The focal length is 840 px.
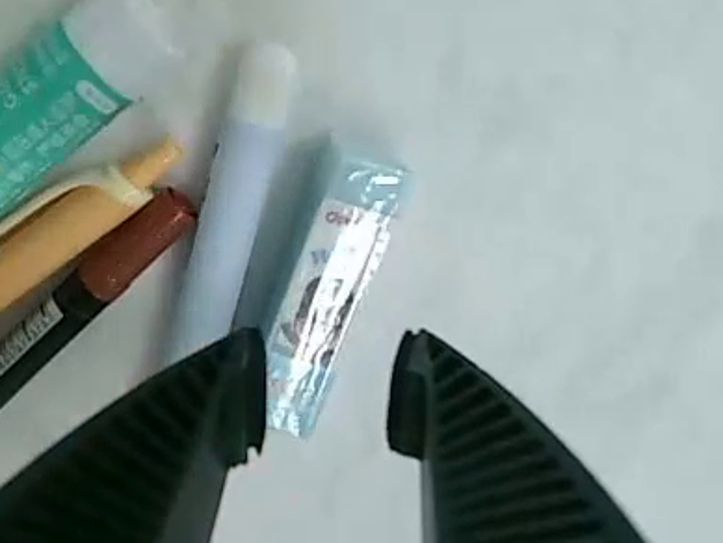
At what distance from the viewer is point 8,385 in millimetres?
180

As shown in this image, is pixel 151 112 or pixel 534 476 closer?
pixel 534 476

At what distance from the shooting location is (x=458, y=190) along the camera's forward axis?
0.607ft

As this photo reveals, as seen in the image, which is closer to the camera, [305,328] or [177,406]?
[177,406]

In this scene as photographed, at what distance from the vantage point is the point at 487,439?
109 mm

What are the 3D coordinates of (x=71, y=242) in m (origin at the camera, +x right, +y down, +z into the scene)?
(-0.060, -0.006, 0.171)

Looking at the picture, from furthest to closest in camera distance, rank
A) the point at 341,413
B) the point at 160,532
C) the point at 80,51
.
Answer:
1. the point at 341,413
2. the point at 80,51
3. the point at 160,532

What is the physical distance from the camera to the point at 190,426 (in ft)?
0.35

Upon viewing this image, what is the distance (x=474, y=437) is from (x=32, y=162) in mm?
98

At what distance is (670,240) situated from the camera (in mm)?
194

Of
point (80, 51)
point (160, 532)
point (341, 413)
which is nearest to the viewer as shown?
point (160, 532)

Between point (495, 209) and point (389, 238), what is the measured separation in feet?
0.08

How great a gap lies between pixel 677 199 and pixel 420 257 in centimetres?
5.8

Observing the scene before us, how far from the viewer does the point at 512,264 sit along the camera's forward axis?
0.19 metres

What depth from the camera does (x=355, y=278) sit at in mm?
179

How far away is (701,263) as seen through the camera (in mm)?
196

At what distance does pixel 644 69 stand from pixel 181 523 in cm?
13.5

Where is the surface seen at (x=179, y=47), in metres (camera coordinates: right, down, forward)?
(-0.037, -0.046, 0.167)

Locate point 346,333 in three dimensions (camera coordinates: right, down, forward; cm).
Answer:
(-0.3, 1.4, 18.4)

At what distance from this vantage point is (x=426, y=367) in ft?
0.42

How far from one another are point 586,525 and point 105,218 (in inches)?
4.53

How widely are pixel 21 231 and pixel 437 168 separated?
89 millimetres

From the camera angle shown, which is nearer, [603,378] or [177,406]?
[177,406]
